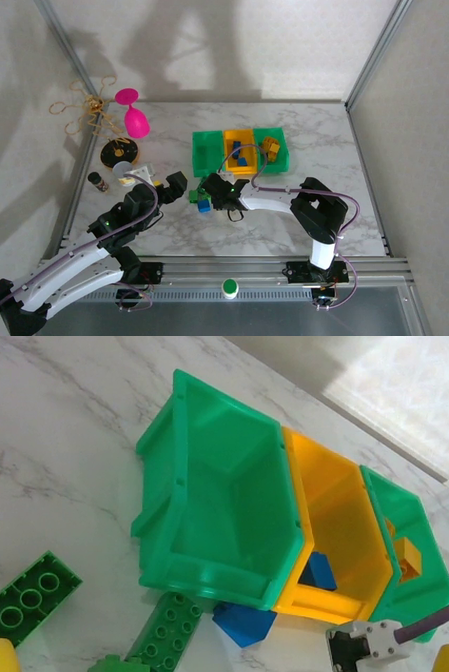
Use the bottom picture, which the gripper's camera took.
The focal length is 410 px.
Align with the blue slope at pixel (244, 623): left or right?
Hmm, right.
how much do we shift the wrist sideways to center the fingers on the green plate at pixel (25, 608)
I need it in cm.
Maybe 12.3 cm left.
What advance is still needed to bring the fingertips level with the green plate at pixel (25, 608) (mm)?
Approximately 127 mm.
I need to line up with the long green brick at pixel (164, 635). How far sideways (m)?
Probably 0.044 m left.
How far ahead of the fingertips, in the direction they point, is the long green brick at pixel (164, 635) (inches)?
The long green brick at pixel (164, 635): 6.0 in.
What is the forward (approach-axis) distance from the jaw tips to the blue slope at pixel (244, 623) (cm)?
I'd say 19.2 cm.
